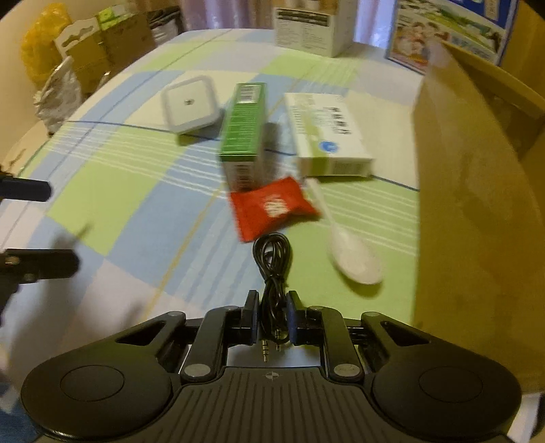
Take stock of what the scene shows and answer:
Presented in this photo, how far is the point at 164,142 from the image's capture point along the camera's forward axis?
11.02 inches

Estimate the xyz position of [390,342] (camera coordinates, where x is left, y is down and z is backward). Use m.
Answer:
(-0.036, 0.032, -0.067)

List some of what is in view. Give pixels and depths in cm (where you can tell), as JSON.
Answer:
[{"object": "bundled black cable", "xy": [273, 269]}, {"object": "red sachet", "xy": [273, 210], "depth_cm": 20.1}, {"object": "white plastic spoon", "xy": [354, 259], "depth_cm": 18.3}]

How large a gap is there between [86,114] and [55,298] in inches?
14.35

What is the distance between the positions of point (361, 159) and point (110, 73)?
119.0cm

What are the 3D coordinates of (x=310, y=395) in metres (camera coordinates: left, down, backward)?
(-0.009, 0.036, -0.050)

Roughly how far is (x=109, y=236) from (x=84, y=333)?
9.6 cm

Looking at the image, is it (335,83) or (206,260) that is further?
(335,83)

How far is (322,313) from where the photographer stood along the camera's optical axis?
96mm

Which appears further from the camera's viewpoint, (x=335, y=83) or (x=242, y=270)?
(x=335, y=83)

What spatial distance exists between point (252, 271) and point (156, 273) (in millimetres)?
80

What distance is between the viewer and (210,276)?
0.192 metres

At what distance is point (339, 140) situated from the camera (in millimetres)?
225

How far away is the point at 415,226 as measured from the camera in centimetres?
20.8

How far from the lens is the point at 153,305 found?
0.180m

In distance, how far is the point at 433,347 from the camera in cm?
6.1

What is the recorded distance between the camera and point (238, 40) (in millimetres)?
457

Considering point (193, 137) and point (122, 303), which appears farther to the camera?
point (193, 137)
